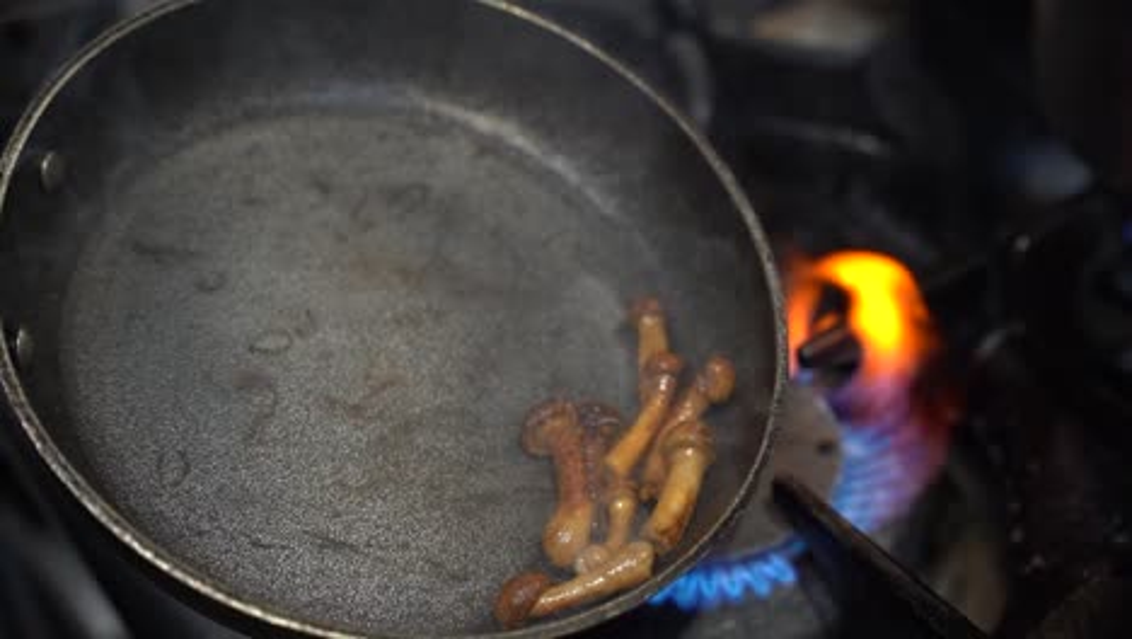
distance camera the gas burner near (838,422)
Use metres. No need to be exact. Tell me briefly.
Measured from the camera, the gas burner near (838,422) is 0.61 m away.
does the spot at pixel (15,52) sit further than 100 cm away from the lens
no
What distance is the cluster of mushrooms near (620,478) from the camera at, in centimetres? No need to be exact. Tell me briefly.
The z-distance from the camera to the cluster of mushrooms near (620,478) is 53 cm.
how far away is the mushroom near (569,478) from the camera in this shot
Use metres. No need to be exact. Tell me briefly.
In camera coordinates, the mushroom near (569,478) has a depth of 0.52 m.
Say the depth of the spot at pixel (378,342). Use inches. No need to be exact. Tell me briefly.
The spot at pixel (378,342) is at a depth of 22 in.
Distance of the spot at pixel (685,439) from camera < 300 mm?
no
